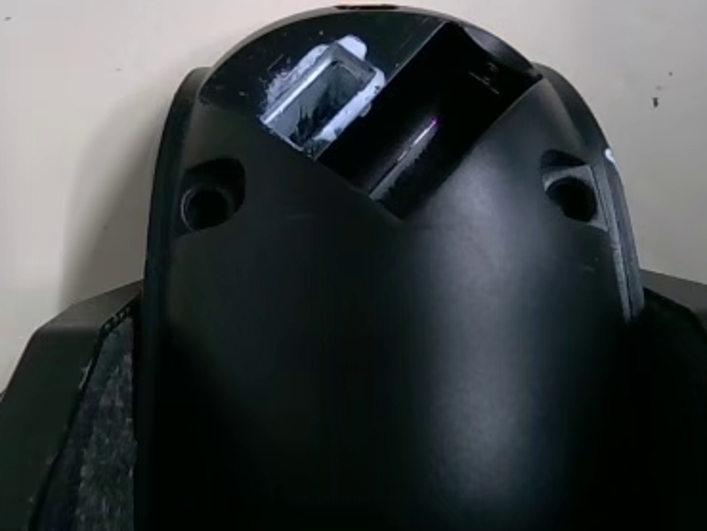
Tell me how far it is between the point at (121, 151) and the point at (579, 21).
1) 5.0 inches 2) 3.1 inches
2
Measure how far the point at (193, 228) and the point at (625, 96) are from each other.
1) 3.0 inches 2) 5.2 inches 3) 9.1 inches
1
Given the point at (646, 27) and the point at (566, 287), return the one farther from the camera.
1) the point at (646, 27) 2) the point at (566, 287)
1
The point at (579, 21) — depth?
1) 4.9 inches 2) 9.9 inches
1
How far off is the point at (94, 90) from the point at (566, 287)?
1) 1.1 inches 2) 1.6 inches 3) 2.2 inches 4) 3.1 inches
4
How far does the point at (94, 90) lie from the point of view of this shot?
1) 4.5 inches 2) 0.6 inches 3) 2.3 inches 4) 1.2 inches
1
